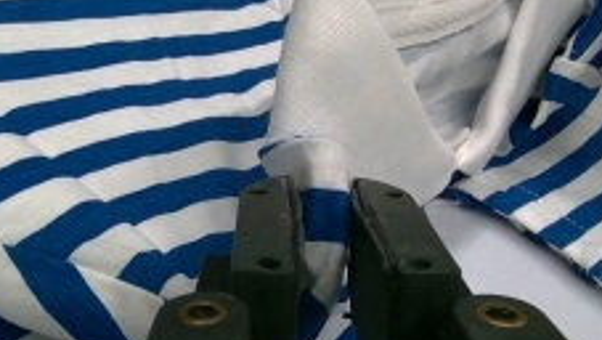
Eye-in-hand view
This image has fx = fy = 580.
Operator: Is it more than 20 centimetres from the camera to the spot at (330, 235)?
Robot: No
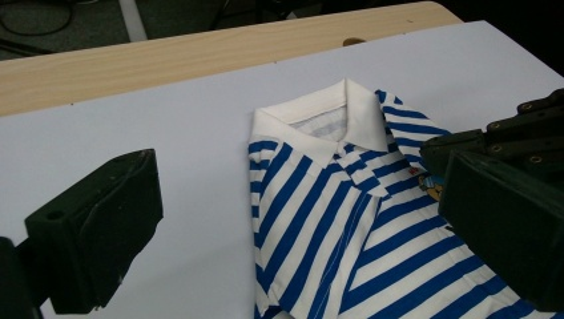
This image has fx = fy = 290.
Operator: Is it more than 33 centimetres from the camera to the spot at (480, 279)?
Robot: No
